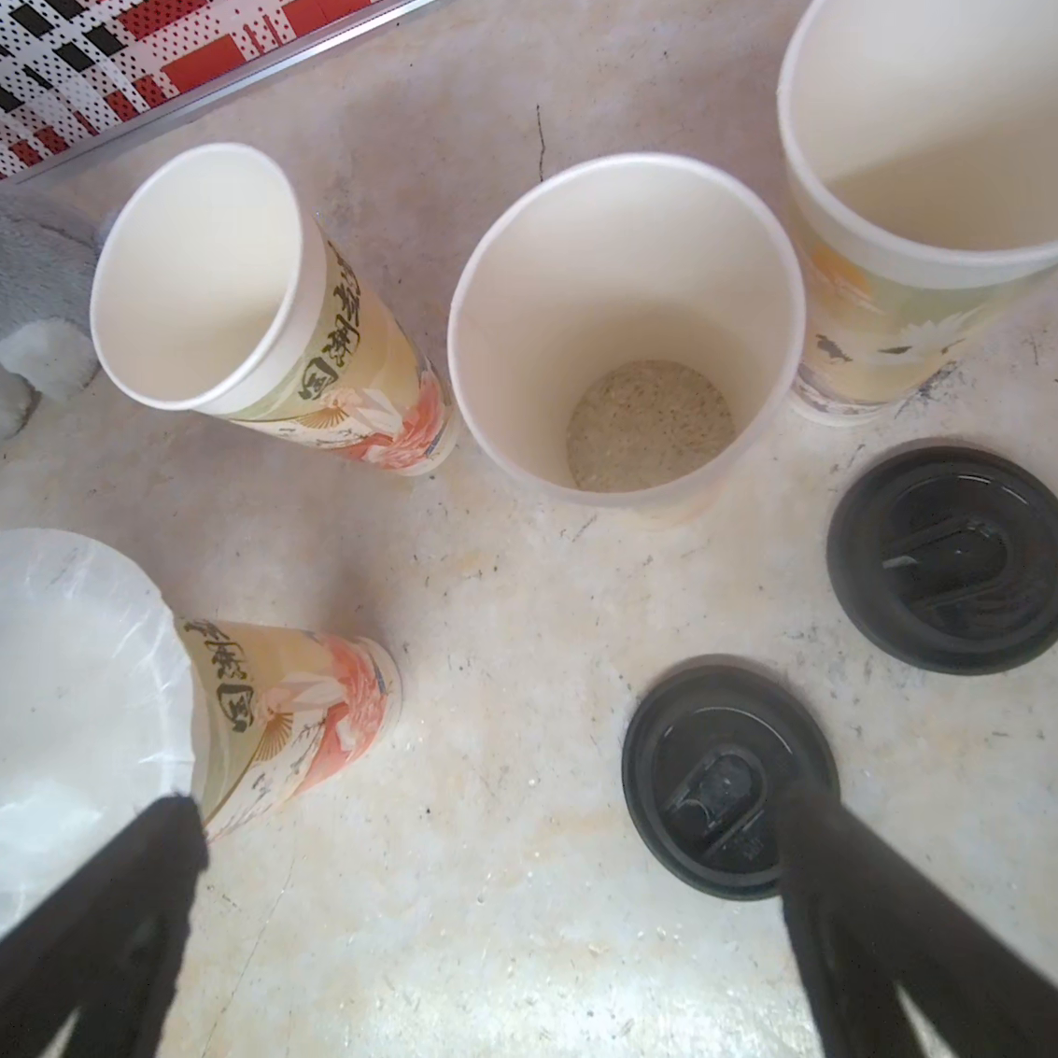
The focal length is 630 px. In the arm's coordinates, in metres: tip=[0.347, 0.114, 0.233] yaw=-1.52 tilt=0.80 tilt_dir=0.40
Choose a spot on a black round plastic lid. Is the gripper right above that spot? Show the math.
Black round plastic lid: at (722, 737)
Going straight down, the gripper lands at: (638, 736)
Gap right in the picture ≈ 0.036 m
Gap up in the picture ≈ 0.000 m
Picture right, in the arm's axes = (cos(yaw), sin(yaw)) = (cos(-1.52), sin(-1.52)) = (0.051, -0.999)
Picture up, in the arm's axes = (-sin(yaw), cos(yaw)) = (0.999, 0.051)
Move = gap right * picture right + gap up * picture up = 0.036 * (0.051, -0.999) + 0.000 * (0.999, 0.051) = (0.002, -0.036) m
New position = tip + move = (0.347, 0.114) + (0.002, -0.036) = (0.349, 0.078) m
Distance to move = sqrt(0.002^2 + (-0.036)^2) = 0.036 m
Lined up (within 0.02 m)? 0.036 >= 0.02, so no
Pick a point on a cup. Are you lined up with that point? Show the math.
Cup: at (1014, 87)
Going straight down, the gripper lands at: (638, 736)
Gap right in the picture ≈ 0.117 m
Gap up in the picture ≈ 0.154 m
Picture right, in the arm's axes = (cos(yaw), sin(yaw)) = (cos(-1.52), sin(-1.52)) = (0.051, -0.999)
Picture up, in the arm's axes = (-sin(yaw), cos(yaw)) = (0.999, 0.051)
Move = gap right * picture right + gap up * picture up = 0.117 * (0.051, -0.999) + 0.154 * (0.999, 0.051) = (0.160, -0.109) m
New position = tip + move = (0.347, 0.114) + (0.160, -0.109) = (0.507, 0.005) m
Distance to move = sqrt(0.160^2 + (-0.109)^2) = 0.194 m
Lined up (within 0.02 m)? 0.194 >= 0.02, so no
